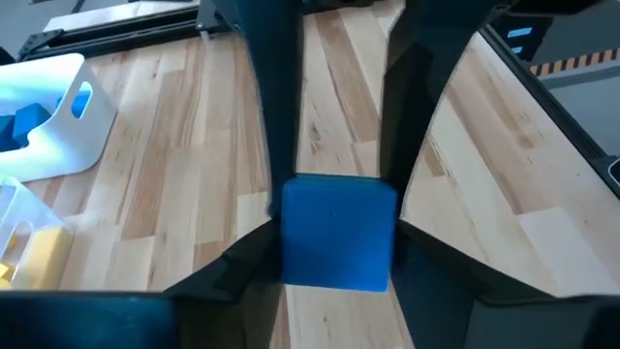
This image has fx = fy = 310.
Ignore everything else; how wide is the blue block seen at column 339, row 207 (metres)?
About 0.032 m across.
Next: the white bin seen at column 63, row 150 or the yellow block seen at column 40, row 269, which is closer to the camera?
That's the yellow block.
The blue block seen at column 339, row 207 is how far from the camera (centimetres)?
Looks like 9.0 cm.
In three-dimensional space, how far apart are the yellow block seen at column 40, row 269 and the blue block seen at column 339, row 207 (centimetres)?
That's roughly 35.2 cm.
